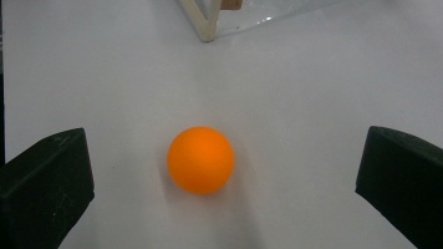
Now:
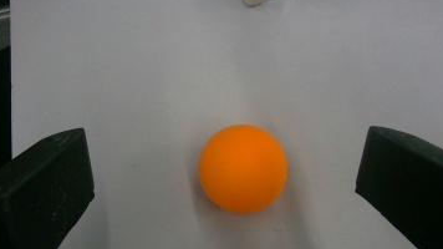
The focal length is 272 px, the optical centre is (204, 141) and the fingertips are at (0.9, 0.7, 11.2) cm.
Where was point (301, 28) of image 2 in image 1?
[246, 57]
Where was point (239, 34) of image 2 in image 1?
[197, 63]
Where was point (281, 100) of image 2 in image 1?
[232, 110]
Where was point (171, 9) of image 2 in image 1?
[141, 43]
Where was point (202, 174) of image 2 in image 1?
[171, 169]
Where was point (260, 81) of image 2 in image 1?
[215, 97]
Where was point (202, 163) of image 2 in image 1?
[170, 159]
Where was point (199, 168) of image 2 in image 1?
[168, 164]
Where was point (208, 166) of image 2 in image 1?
[174, 157]
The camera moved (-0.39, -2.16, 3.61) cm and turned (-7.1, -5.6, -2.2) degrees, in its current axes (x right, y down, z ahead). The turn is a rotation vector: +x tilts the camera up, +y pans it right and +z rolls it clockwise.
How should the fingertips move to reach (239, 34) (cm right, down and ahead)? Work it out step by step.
Match in image 1: (197, 63)
Lens distortion: small
With the camera's turn undone = (197, 63) rotated by (7.1, 5.6, 2.2) degrees = (228, 25)
Disparity in x = 228 - 239 = -11 px
Pixels from centre = 228 - 204 = 24 px
Depth = (focal length * move right - pixels from centre * move ahead) / disparity = (272 * (-0.39) - 24 * 3.61) / (-11) = (-106.08 - 86.64) / (-11) = -192.72 / (-11) = 17.5 cm
Right of the camera = (x - centre x) * depth / focal length = (239 - 204) * 17.5 / 272 = 2.3 cm
Down from the camera = (y - centre y) * depth / focal length = (34 - 141) * 17.5 / 272 = -6.9 cm
From the fingertips = (right, down, depth) - fingertips = (2.3, -6.9, 17.5) - (0.9, 0.7, 11.2) = (1.4, -7.6, 6.3) cm
Between the fingers? no
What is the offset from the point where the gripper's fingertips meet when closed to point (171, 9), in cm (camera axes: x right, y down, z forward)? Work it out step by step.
Match in image 1: (141, 43)
Lens distortion: small
With the camera's turn undone = (141, 43) rotated by (7.1, 5.6, 2.2) degrees = (170, 3)
Disparity in y = 3 - 9 = -6 px, too small to triangulate
Depth by eye: about 18.5 cm
Right of the camera = (x - centre x) * depth / focal length = (171 - 204) * 18.5 / 272 = -2.2 cm
Down from the camera = (y - centre y) * depth / focal length = (9 - 141) * 18.5 / 272 = -9.0 cm
From the fingertips = (right, down, depth) - fingertips = (-2.2, -9.0, 18.5) - (0.9, 0.7, 11.2) = (-3.1, -9.7, 7.3) cm
Between the fingers? no
